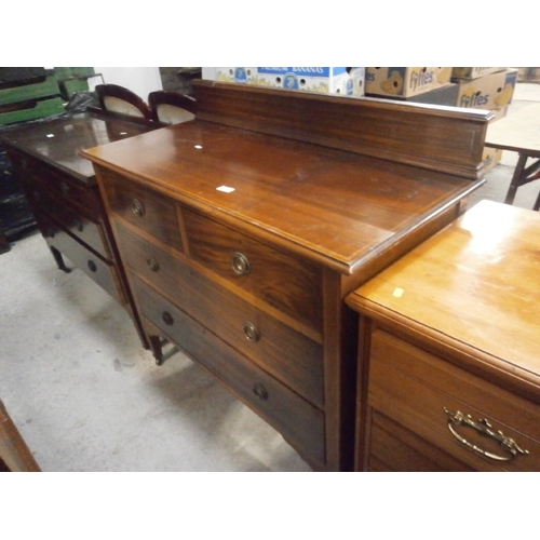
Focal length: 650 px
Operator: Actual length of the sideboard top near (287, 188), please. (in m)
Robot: 1.05 meters
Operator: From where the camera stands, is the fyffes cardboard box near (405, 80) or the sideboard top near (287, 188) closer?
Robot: the sideboard top
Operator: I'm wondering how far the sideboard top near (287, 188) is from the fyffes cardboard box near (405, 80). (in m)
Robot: 1.52 meters
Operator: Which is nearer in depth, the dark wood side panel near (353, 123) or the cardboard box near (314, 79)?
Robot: the dark wood side panel
